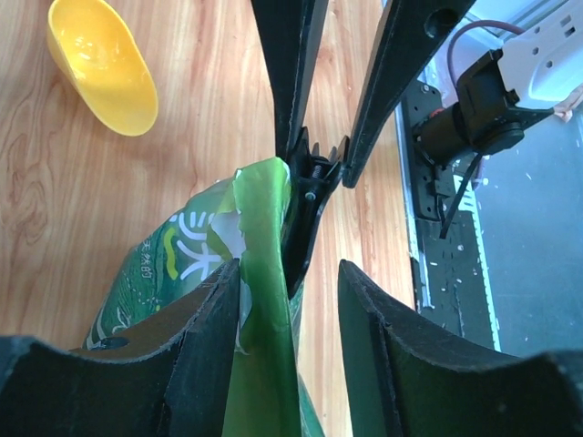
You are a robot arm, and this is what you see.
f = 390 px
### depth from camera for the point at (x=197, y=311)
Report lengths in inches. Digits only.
3.6

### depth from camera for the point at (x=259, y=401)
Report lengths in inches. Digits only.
5.3

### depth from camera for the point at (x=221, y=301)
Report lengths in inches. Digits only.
4.1

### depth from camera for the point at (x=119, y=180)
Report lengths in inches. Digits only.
12.2

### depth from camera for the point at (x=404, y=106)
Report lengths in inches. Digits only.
20.1

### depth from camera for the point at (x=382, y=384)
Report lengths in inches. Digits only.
3.0

